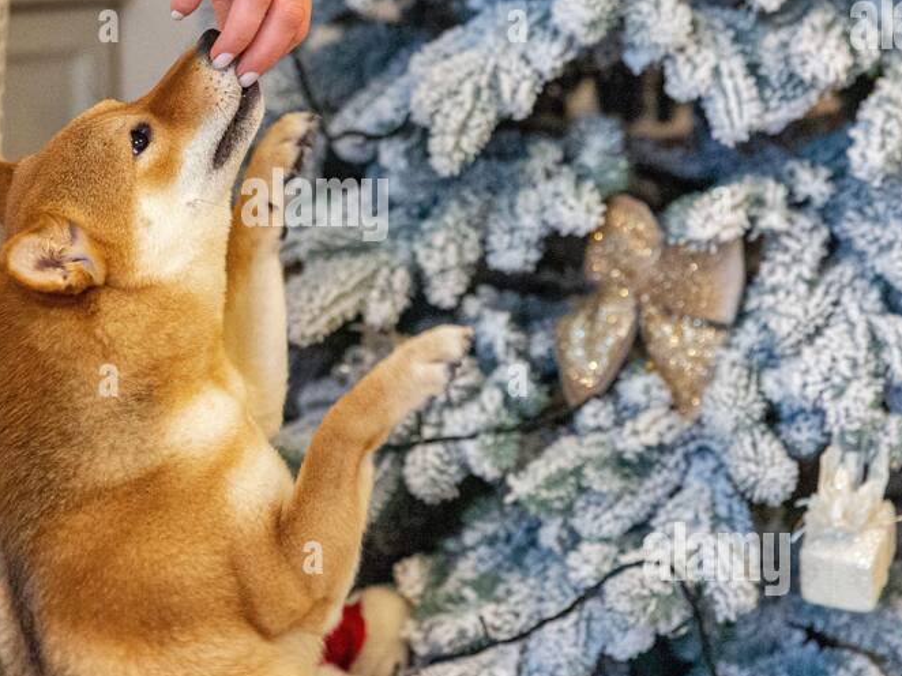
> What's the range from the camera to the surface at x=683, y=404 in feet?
About 6.5 feet.
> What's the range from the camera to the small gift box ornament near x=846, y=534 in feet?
About 6.3 feet.
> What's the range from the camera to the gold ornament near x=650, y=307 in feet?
About 6.5 feet.
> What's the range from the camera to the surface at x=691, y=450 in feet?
About 6.5 feet.
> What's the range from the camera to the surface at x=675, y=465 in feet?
About 6.5 feet.
